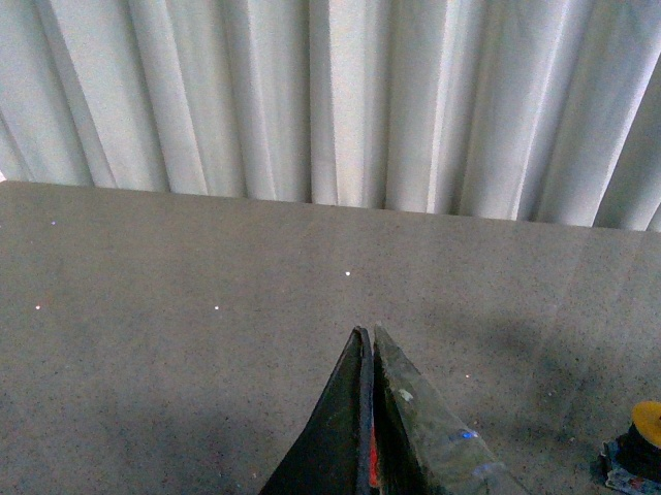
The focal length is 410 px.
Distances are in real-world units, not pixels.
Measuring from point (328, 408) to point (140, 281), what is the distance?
0.533 metres

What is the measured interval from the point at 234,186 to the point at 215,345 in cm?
38.2

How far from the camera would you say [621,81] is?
528 mm

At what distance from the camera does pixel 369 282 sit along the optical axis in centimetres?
53.6

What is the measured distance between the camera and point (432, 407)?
71 mm

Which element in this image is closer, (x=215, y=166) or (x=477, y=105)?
(x=477, y=105)

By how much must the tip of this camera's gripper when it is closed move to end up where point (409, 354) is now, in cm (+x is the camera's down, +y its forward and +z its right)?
(8.2, 32.0, 7.2)

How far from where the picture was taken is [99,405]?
0.371 m

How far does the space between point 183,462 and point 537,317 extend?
394 millimetres

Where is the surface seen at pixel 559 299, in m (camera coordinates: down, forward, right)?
(0.056, 0.499, 0.279)

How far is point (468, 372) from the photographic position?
39.9cm

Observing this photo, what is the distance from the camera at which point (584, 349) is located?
0.423m

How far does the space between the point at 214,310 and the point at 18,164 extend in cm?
60.0

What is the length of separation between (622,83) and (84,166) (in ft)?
2.898

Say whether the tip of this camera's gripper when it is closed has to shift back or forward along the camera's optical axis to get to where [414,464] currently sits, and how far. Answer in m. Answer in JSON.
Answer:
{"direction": "back", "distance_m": 0.040}

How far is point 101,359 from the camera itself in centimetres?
42.1

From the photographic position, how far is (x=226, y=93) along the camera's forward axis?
2.114ft

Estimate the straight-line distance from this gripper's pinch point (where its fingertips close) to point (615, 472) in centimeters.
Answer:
31.2

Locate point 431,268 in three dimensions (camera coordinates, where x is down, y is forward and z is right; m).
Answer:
(0.021, 0.563, 0.138)

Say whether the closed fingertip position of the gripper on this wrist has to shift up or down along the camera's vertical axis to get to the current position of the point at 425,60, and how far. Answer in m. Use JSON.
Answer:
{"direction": "up", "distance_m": 0.285}

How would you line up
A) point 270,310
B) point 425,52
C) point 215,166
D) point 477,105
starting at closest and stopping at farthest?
point 270,310, point 425,52, point 477,105, point 215,166

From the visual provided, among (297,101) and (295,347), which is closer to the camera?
(295,347)

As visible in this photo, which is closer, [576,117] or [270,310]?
[270,310]

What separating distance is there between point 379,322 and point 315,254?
0.563 ft

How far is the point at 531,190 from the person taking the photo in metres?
0.673

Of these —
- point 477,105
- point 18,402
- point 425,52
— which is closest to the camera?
point 18,402

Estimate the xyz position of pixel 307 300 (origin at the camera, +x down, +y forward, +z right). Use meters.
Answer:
(0.057, 0.502, -0.028)
